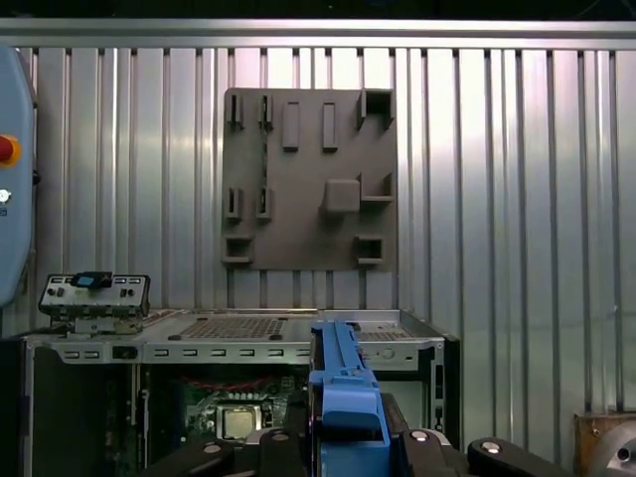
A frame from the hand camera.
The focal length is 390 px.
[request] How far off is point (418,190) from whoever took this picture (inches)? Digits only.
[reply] 18.9
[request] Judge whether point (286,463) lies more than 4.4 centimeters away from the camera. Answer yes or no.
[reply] Yes.
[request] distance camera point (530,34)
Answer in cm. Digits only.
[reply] 48.6
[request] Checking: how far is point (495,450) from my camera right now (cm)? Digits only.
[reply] 10.2
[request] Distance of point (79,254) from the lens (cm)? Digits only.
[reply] 46.8
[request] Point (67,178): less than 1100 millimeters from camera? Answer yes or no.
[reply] Yes.
